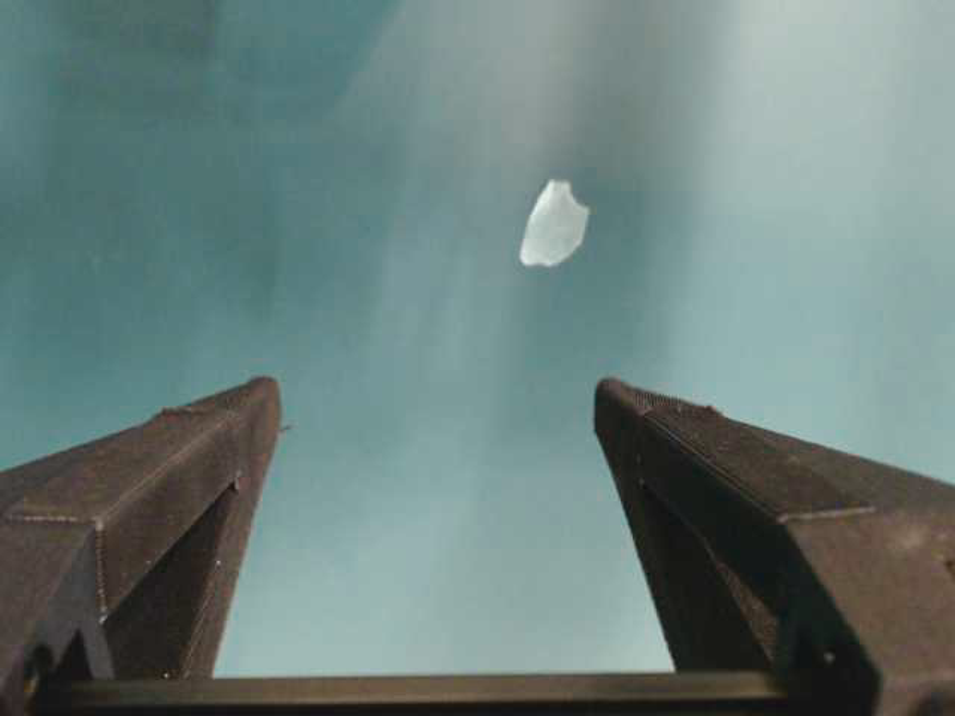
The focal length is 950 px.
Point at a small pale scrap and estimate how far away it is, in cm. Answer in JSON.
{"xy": [555, 230], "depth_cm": 19.3}
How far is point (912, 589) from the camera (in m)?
0.089
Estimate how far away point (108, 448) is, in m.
0.118
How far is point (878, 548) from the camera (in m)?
0.092
